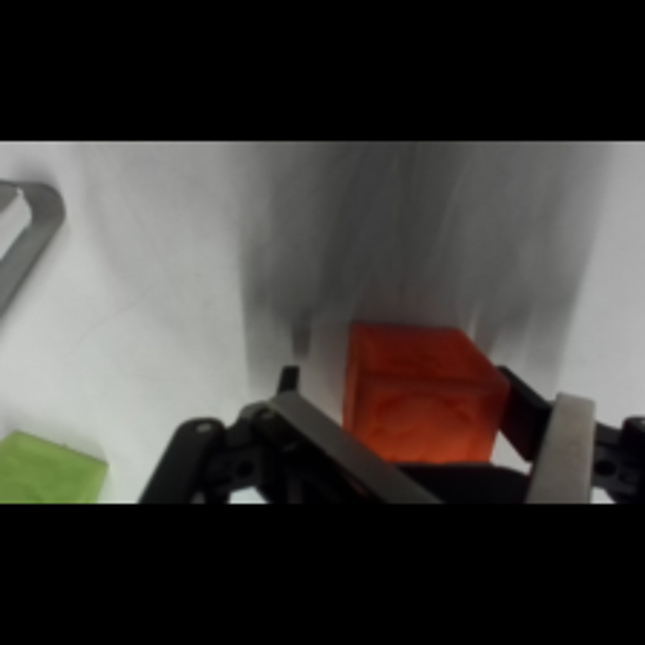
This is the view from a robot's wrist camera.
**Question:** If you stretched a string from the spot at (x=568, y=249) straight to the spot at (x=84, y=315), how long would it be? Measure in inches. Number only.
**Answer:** 8.9

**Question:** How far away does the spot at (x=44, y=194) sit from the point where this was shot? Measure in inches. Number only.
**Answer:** 5.7

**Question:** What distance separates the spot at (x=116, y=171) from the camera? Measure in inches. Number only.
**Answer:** 5.8

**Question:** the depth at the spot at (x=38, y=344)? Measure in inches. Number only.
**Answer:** 6.9

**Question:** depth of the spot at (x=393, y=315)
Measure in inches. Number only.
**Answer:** 6.5

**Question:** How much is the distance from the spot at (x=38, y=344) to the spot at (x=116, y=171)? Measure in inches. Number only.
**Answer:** 3.8

